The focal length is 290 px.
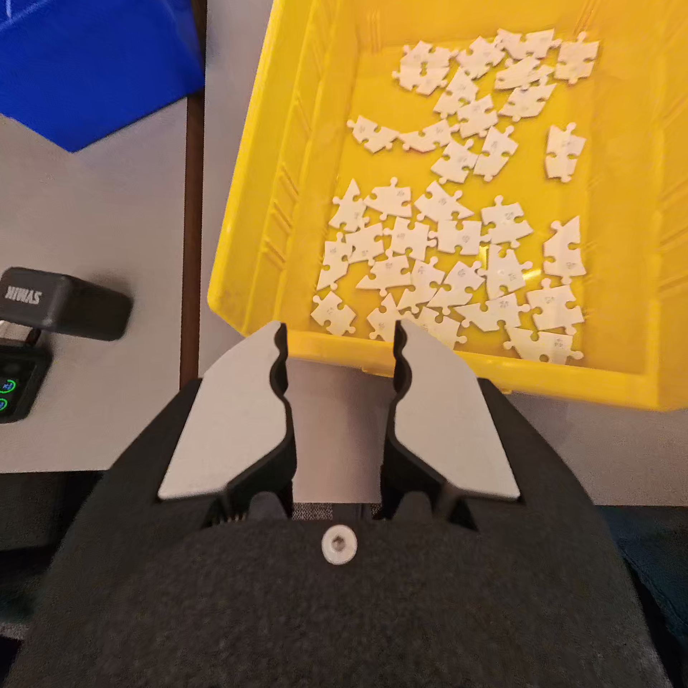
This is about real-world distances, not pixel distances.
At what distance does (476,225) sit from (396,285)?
0.229ft

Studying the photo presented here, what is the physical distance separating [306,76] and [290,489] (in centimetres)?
27.2

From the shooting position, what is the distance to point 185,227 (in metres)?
0.28

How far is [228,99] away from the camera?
0.28 meters

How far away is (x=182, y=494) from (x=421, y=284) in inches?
7.45

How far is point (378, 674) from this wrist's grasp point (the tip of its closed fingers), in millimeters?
118

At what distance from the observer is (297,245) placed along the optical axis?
0.631 feet

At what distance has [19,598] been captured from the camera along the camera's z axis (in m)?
0.45

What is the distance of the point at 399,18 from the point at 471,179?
0.15 meters

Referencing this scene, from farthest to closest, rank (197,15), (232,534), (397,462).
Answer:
(197,15), (397,462), (232,534)

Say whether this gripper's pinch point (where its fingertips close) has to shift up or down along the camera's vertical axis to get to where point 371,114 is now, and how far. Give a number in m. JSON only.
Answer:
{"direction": "up", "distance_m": 0.183}

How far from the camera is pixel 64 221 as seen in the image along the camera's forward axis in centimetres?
32.1

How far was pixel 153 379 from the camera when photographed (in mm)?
263

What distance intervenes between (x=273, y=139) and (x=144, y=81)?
258mm

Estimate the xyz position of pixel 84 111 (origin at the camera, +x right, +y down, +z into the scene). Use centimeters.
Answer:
(-26.9, -24.1, 29.9)

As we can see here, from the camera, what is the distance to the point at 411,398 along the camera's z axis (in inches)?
3.30

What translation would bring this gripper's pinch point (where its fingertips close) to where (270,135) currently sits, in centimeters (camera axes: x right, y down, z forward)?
(-3.8, -10.1, 1.0)

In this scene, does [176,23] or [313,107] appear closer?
[313,107]

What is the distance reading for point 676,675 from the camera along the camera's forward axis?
273mm

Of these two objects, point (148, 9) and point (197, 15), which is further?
point (197, 15)

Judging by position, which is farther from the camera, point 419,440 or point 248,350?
point 248,350

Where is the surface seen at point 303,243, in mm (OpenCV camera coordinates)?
(-28, -70, 201)

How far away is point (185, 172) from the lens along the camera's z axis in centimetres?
29.5

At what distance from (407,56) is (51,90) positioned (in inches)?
13.15

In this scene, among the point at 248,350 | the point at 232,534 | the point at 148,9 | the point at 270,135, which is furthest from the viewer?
the point at 148,9

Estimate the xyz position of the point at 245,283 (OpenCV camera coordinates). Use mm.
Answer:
(-50, -31, 148)

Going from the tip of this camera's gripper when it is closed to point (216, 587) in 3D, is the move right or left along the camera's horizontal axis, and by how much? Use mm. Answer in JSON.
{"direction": "left", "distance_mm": 18}
